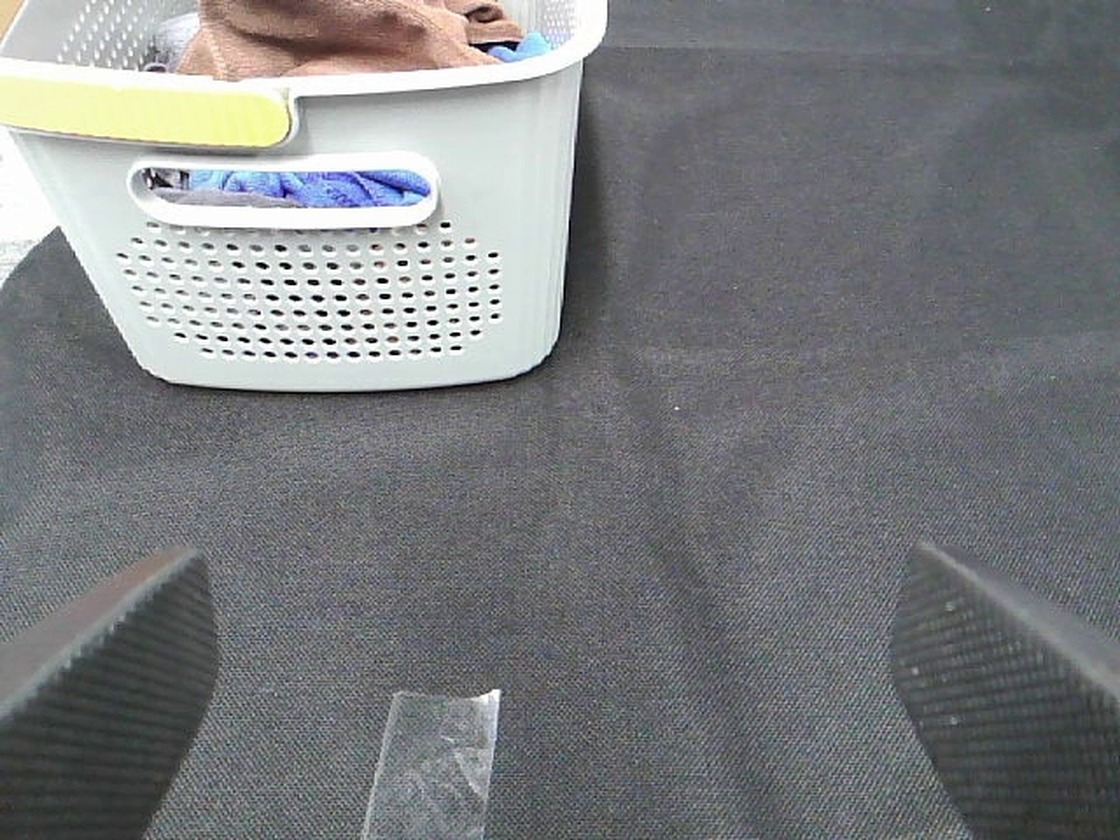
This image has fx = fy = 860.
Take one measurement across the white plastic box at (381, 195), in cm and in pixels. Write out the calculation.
Physical size ≈ 21.7 cm
Edges: (46, 195), (569, 195)
Apparent size = 569 - 46 = 523 px
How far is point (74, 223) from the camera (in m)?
0.367
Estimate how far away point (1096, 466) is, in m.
0.449
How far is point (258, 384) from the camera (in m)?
0.462
